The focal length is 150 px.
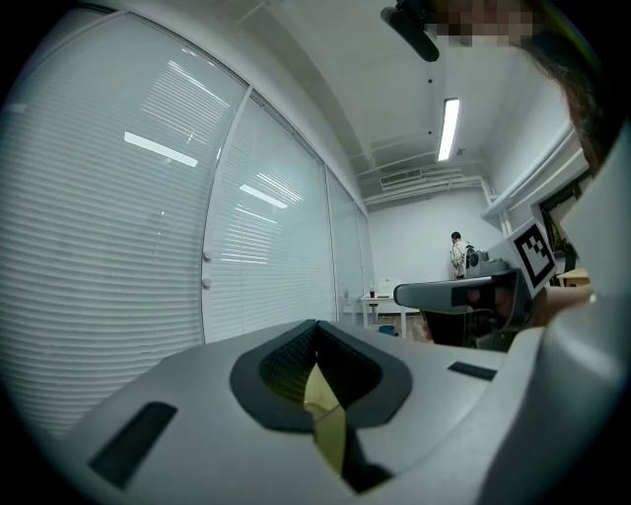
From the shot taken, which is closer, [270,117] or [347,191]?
[270,117]

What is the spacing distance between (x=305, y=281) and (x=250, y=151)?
2.829 feet

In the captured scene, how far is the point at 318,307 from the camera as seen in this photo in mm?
1090

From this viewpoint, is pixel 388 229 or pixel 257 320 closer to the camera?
pixel 257 320

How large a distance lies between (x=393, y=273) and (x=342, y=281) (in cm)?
204.4

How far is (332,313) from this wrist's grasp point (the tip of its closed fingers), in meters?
1.28

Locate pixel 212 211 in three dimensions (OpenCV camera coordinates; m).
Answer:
(-0.398, -0.149, 0.501)

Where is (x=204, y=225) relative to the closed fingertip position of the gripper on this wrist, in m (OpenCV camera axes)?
(-0.425, -0.146, 0.373)

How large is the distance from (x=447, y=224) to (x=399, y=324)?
7.678 feet

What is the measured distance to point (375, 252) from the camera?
10.656ft

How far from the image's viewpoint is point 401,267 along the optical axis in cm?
293.7

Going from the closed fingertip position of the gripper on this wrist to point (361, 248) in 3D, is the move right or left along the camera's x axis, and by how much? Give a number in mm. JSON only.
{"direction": "right", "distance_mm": 758}

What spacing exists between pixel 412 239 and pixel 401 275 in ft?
2.74

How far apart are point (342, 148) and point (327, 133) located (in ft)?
2.28

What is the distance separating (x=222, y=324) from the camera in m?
0.49

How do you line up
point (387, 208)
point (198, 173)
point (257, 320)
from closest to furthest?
1. point (198, 173)
2. point (257, 320)
3. point (387, 208)

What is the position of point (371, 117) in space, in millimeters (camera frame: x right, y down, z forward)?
(853, -2017, 1748)

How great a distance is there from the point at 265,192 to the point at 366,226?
2690 millimetres

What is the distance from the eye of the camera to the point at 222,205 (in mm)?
553

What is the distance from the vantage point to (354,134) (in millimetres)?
2146

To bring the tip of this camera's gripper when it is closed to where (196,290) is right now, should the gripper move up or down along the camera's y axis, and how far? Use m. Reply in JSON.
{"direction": "down", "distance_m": 0.089}

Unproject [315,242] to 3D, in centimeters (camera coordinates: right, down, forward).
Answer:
(0.6, -6.2, 117.9)

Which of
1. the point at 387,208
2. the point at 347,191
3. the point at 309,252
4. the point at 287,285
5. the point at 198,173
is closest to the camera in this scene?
the point at 198,173

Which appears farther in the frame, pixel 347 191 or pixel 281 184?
pixel 347 191

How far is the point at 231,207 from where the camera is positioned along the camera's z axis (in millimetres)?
590

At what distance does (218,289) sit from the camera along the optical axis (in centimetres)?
50.3

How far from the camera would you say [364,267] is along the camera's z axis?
243.7cm
